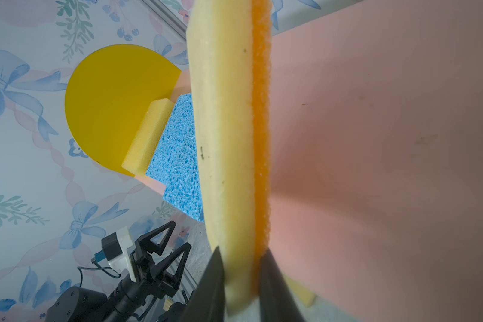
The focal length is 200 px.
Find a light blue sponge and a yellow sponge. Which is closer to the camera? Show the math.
Light blue sponge: at (172, 168), depth ≈ 23.6 cm
Yellow sponge: at (144, 144), depth ≈ 29.2 cm
Compare the depths: 23.6 < 29.2
Closer: light blue sponge
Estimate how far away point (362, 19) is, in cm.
15.7
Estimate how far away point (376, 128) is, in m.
0.120
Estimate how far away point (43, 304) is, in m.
0.600
